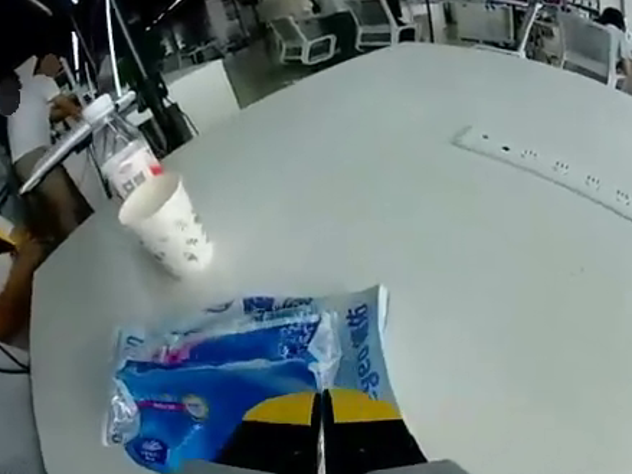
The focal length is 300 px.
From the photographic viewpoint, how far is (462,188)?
0.262 metres

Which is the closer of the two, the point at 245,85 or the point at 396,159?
the point at 396,159

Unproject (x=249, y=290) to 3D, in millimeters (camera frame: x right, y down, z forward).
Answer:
(-52, 42, 235)

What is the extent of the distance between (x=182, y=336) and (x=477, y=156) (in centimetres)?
33.1

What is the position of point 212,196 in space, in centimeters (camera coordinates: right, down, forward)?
(-12.6, -5.0, 35.7)

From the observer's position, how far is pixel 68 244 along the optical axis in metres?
0.407

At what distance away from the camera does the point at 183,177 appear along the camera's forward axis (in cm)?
42.3

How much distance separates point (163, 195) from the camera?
0.831ft

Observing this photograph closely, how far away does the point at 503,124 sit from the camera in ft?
1.094

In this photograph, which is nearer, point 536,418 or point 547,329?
point 536,418

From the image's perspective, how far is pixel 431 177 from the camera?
11.09 inches

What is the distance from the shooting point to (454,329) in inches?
6.74

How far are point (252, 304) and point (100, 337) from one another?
177 millimetres

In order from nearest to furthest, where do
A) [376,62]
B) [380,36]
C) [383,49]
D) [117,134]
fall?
[117,134] → [376,62] → [383,49] → [380,36]

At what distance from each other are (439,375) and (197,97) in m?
1.978

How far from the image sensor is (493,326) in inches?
6.46

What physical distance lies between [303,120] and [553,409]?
0.472 metres

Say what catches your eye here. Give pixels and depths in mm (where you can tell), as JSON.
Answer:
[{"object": "power strip", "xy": [566, 183], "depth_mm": 232}, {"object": "cup", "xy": [170, 222], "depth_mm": 217}, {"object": "tissue pack", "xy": [213, 381]}]
